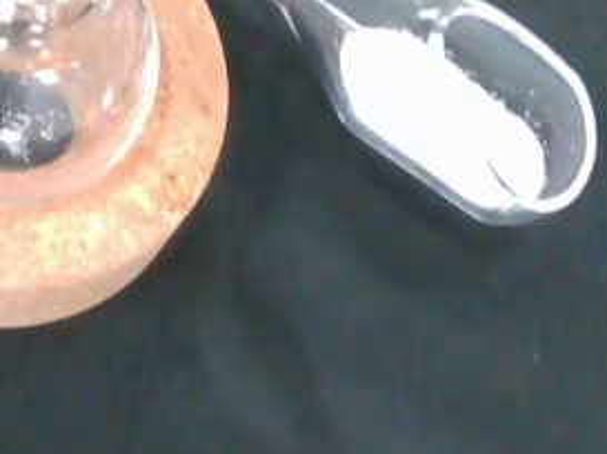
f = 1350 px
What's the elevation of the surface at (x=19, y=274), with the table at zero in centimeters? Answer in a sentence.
The surface at (x=19, y=274) is 2.7 cm above the table.
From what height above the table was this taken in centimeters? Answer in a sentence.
The camera is 24.5 cm above the table.
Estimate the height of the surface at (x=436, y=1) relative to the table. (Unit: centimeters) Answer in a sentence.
Measured up from the table, the surface at (x=436, y=1) is at 2.1 cm.
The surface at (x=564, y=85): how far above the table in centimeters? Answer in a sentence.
Relative to the table, the height of the surface at (x=564, y=85) is 1.9 cm.
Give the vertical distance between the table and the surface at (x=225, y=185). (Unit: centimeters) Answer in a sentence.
Measured up from the table, the surface at (x=225, y=185) is at 0.0 cm.
